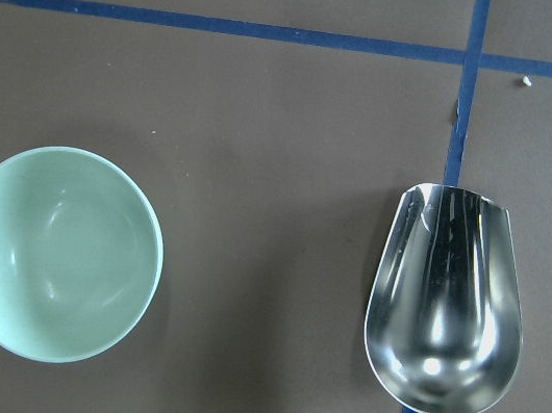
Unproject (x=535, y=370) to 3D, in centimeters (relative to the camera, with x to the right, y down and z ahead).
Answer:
(17.9, 11.4, 33.2)

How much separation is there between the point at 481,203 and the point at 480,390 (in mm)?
124

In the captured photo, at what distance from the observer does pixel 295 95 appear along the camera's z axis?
13.66 inches

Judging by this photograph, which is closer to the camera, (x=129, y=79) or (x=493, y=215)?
(x=493, y=215)

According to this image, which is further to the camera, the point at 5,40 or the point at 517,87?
the point at 5,40

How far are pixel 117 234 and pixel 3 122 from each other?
0.404 feet

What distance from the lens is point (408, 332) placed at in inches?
12.70

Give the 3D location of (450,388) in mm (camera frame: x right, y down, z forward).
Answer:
(114, 120, 315)

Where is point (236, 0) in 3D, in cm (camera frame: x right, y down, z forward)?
(-2.8, -14.9, 35.1)

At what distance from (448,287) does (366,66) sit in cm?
16.3

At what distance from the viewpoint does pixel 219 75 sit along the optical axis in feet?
1.150

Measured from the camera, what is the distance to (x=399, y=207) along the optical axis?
0.335 m

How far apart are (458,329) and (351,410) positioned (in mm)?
95

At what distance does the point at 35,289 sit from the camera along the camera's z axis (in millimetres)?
345

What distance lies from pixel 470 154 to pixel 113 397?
1.020 feet

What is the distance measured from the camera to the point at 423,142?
1.118 ft

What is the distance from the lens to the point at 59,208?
1.143 feet

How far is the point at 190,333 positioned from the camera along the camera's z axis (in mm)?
348

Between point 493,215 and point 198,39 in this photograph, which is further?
point 198,39

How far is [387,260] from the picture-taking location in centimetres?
33.1

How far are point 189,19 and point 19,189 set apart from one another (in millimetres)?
170
